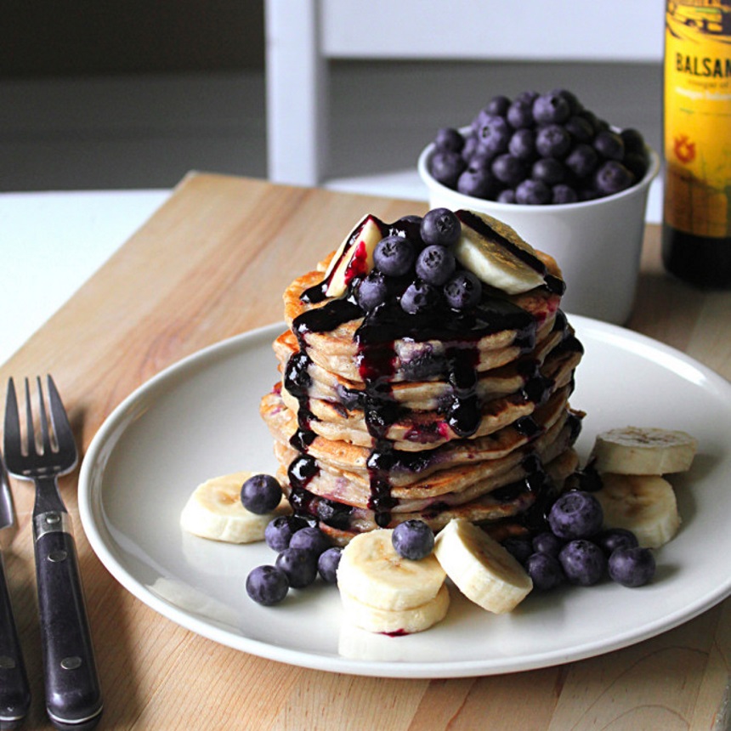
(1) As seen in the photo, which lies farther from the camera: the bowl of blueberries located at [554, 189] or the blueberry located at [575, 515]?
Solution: bowl of blueberries
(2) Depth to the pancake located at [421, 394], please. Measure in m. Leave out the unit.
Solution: 0.528
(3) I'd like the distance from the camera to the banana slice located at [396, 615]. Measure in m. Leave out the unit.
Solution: 0.506
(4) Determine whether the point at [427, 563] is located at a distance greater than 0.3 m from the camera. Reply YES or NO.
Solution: YES.
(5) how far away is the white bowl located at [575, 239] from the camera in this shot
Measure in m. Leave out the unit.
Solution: 0.695
